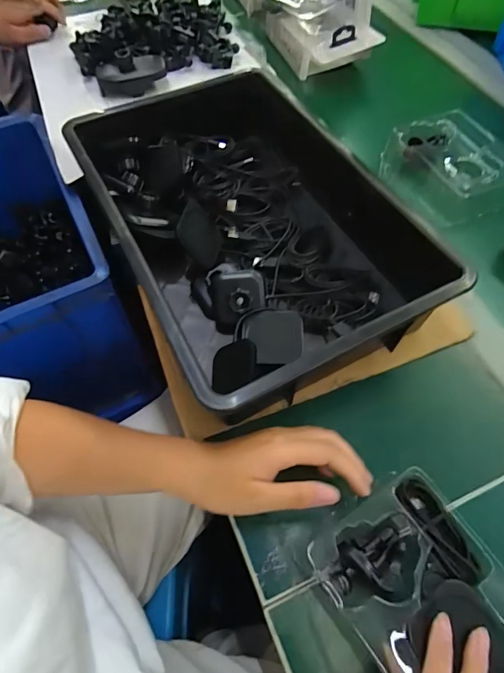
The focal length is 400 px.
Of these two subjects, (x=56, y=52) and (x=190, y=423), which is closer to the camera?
(x=190, y=423)

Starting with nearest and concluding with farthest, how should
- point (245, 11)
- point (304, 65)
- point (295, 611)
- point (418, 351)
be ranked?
point (295, 611), point (418, 351), point (304, 65), point (245, 11)

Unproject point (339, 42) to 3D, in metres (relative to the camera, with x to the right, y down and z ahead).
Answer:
(0.143, -0.481, 0.657)

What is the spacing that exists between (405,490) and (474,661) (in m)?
0.106

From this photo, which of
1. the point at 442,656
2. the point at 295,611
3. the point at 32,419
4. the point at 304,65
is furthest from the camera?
the point at 304,65

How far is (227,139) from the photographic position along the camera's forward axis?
542 mm

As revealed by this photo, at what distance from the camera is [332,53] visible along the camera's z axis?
0.657 m

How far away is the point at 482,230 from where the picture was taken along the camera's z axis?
0.530 m

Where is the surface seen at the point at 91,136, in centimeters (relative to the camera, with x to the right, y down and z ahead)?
(-19.5, -24.3, 48.7)

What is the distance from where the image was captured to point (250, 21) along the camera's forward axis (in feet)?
2.548

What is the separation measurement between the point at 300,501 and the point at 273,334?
0.584 ft

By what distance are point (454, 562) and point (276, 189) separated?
43.9cm

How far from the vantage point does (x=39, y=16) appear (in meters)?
0.736

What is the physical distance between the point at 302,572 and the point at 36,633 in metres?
0.191

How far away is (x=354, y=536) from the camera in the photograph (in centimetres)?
30.9

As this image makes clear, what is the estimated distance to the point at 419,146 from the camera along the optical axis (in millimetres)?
551

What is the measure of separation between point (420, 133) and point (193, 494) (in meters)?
0.565

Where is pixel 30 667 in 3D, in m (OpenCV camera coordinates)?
(-0.130, 0.194, 0.236)

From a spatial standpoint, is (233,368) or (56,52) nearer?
(233,368)

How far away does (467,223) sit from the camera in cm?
53.7

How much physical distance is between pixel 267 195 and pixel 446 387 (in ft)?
1.029

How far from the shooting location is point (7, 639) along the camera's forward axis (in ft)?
0.758

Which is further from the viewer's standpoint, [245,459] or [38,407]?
[38,407]
